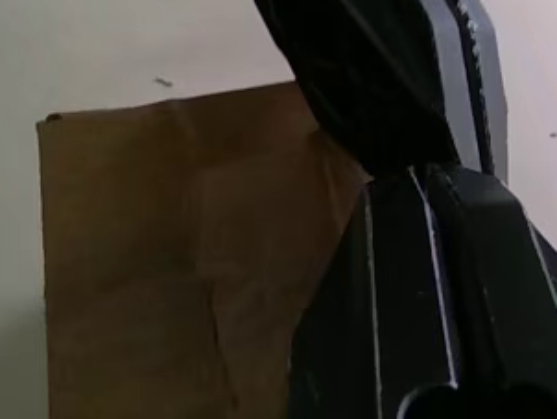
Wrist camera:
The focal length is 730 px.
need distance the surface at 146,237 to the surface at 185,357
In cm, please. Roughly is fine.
2
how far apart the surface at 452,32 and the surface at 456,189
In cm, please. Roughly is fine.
3
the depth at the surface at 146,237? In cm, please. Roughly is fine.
12
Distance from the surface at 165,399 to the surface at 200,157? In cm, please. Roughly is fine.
4
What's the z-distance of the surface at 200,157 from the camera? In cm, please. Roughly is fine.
13
